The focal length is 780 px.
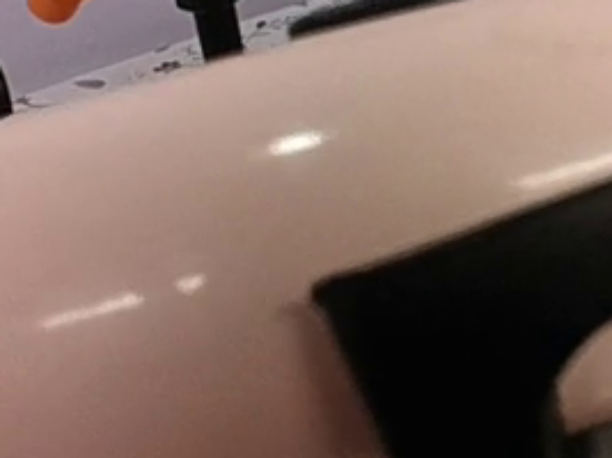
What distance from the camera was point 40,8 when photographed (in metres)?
0.310

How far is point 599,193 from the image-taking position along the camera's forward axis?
0.044m

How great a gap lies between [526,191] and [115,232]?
0.085 feet

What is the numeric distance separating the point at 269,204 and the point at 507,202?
1.4cm

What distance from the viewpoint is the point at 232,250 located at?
0.048 m

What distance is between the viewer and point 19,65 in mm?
546

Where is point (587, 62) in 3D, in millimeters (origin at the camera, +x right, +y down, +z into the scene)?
(18, -10, 46)

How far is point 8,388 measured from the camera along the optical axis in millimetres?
51

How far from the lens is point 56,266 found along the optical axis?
0.050m

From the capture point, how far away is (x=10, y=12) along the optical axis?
52.4 cm

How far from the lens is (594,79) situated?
1.81 inches

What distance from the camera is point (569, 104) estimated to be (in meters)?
0.046

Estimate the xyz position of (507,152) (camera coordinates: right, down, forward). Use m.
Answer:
(0.012, -0.005, 0.046)

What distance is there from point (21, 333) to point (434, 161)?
2.9 centimetres

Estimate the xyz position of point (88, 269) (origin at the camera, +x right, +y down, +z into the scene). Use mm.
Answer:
(-14, 3, 49)
